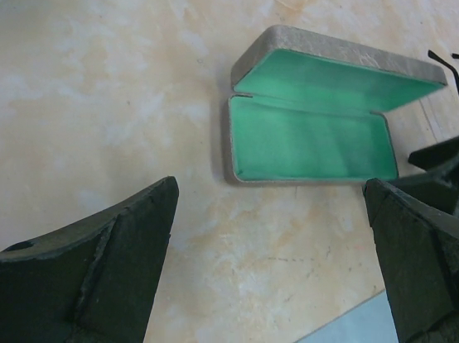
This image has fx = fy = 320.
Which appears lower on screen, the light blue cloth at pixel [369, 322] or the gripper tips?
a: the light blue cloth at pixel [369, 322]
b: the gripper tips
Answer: a
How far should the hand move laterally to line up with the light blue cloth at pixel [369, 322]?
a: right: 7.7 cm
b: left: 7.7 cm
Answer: a
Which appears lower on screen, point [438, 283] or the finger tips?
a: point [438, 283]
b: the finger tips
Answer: a
